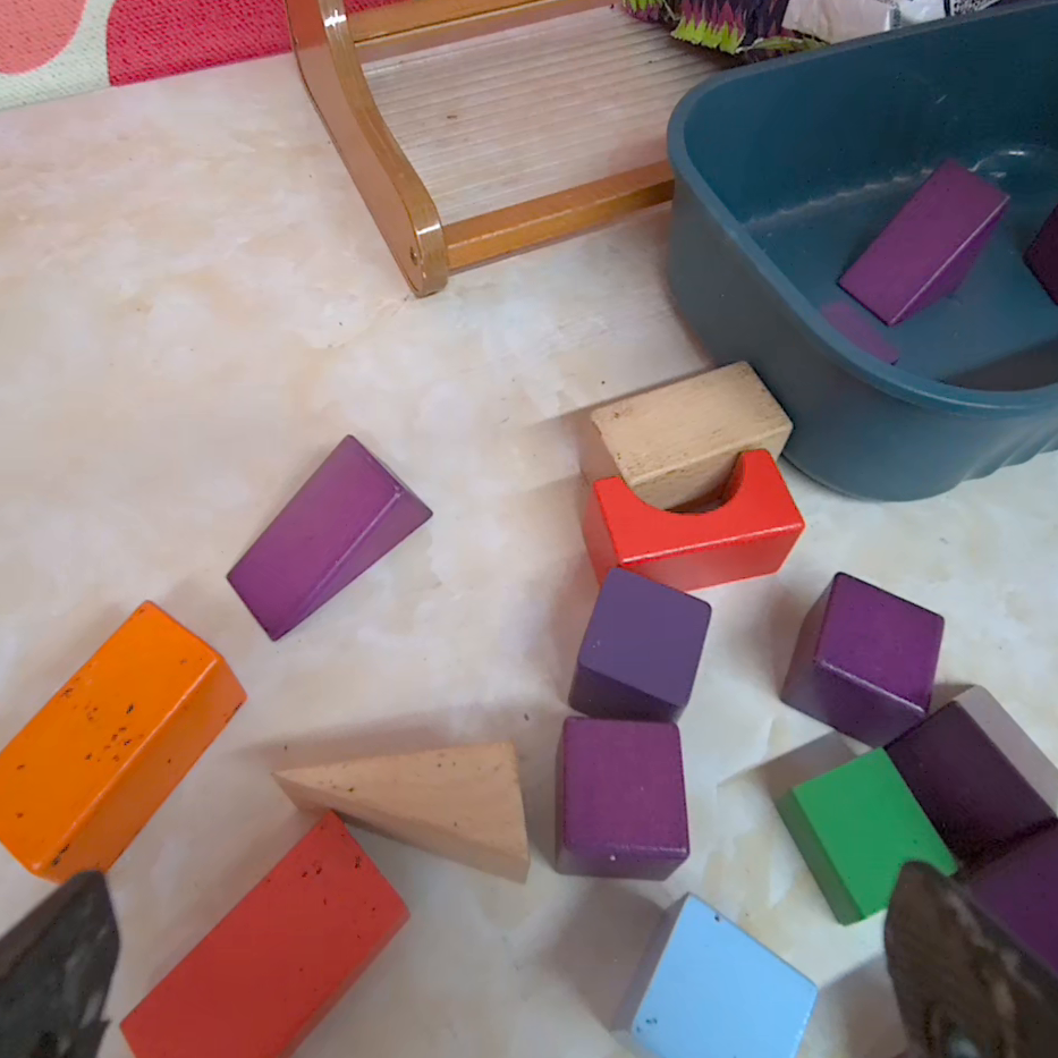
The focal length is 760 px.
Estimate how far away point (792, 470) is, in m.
0.27
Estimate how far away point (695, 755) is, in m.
0.21
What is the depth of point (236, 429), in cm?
27.9
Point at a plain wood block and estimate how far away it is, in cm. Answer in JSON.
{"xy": [440, 798], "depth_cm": 18.1}
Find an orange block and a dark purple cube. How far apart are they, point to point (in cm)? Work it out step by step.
Orange block: pixel (92, 764), depth ~ 18.5 cm
Dark purple cube: pixel (644, 637), depth ~ 20.3 cm
Difference across the image ~ 14.0 cm
Depth difference = 20.3 - 18.5 = 1.8 cm
Distance = sqrt(difference across the image**2 + depth difference**2) = sqrt(14.0**2 + 1.8**2) = 14.1 cm
